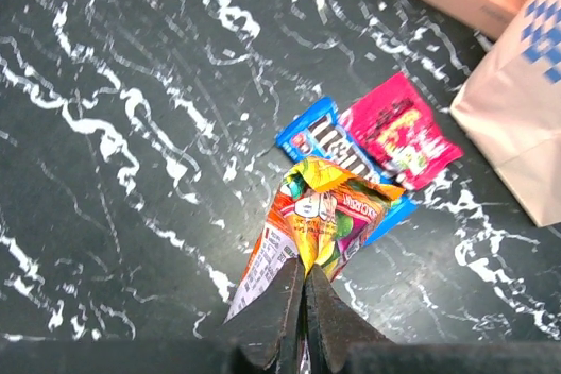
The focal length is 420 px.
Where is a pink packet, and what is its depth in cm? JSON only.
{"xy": [391, 122], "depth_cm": 40.4}
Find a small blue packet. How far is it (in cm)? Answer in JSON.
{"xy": [315, 133], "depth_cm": 38.0}
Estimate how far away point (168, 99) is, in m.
0.38
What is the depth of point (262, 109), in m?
0.39
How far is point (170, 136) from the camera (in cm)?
37.7
